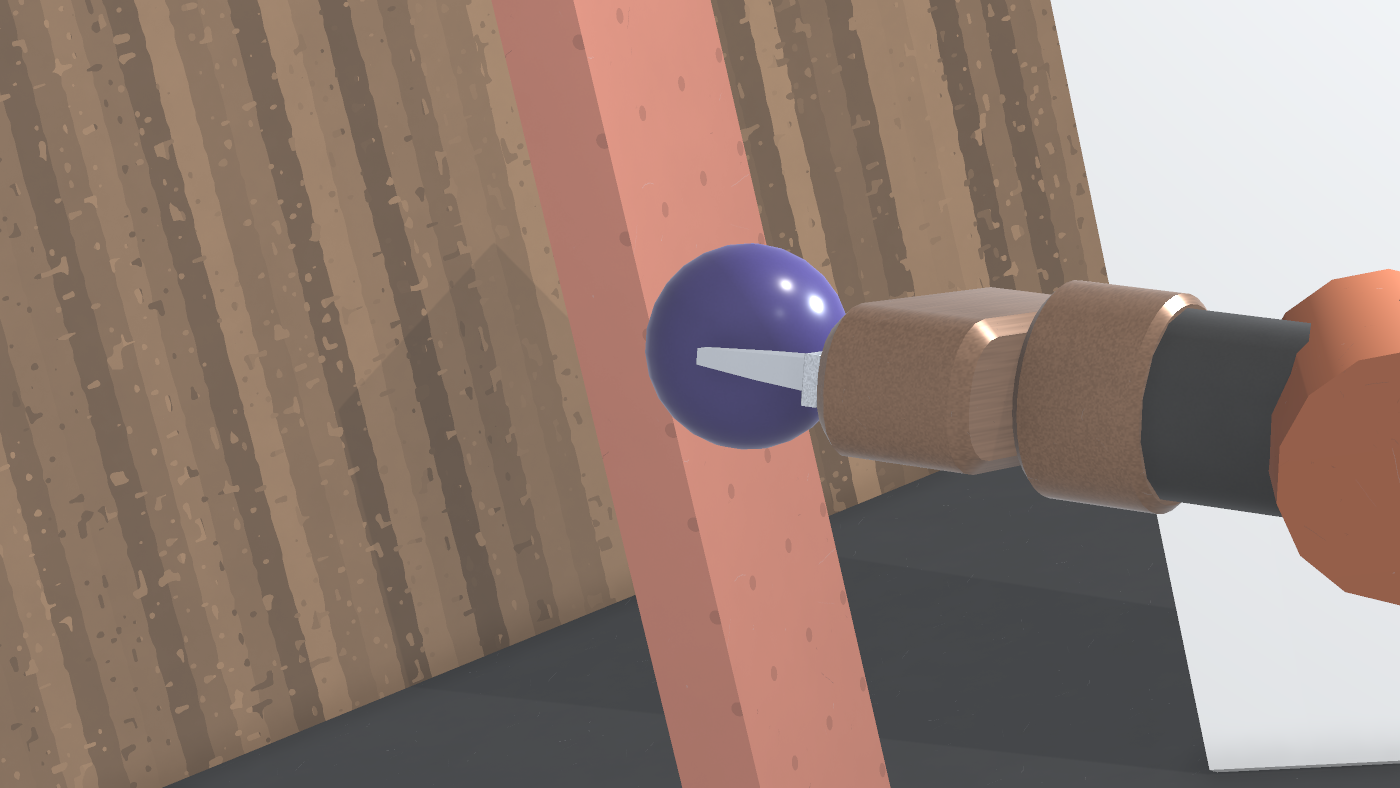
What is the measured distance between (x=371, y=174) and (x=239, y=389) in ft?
0.72

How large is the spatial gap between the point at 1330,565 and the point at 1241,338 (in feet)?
0.26

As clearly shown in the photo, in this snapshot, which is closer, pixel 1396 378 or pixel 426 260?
pixel 1396 378

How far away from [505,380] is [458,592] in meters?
0.19

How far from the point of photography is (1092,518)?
4.09m

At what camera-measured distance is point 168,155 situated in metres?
3.88

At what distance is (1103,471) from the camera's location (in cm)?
140.1

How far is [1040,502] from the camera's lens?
4163 mm

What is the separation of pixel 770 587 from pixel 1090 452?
2.757 feet

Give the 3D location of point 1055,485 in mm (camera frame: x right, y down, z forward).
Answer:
(109, 28, 1417)

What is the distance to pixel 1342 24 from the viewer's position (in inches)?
127.03

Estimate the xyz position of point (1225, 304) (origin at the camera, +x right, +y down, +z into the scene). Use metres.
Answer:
(0.381, -0.065, 3.336)

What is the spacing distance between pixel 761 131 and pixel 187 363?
589 mm

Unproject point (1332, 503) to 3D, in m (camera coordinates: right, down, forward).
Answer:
(0.185, 0.032, 1.345)

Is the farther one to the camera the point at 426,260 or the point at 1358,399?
the point at 426,260

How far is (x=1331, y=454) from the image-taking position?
52.79 inches

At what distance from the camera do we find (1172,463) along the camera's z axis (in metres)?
1.39

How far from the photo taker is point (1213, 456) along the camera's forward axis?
4.534 feet

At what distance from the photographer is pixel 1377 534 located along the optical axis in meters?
1.35

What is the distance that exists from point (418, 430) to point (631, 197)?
1925 millimetres
